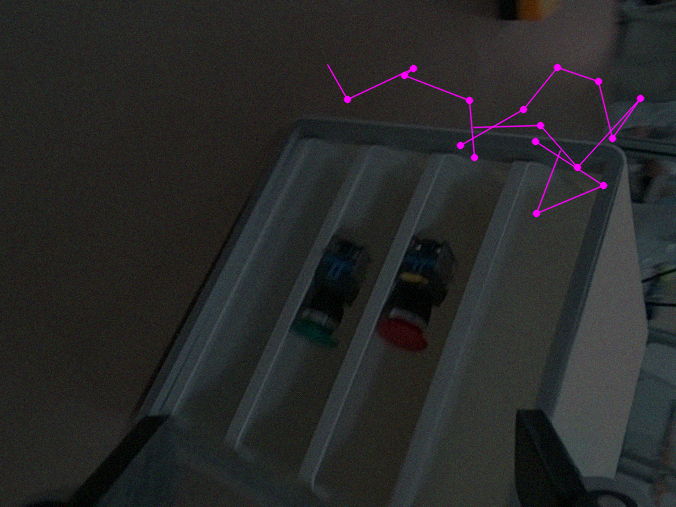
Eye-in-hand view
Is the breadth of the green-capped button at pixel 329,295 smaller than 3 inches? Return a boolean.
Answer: True
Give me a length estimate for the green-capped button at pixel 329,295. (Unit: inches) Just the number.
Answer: 3
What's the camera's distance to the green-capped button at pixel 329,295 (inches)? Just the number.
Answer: 17
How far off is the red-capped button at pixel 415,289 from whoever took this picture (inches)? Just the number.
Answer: 16
